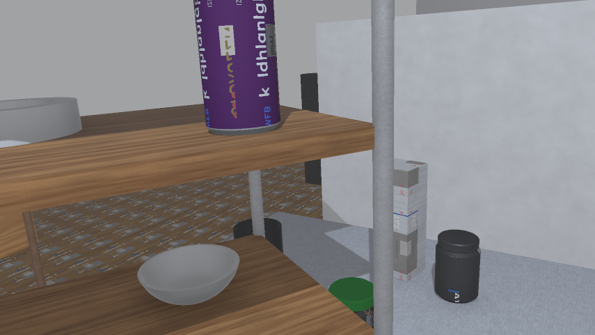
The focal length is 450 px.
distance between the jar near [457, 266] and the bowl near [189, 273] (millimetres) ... 436
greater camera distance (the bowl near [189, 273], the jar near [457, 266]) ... jar
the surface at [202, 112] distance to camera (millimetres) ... 427
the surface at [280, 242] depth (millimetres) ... 790
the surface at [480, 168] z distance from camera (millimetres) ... 1115
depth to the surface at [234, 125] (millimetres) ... 295
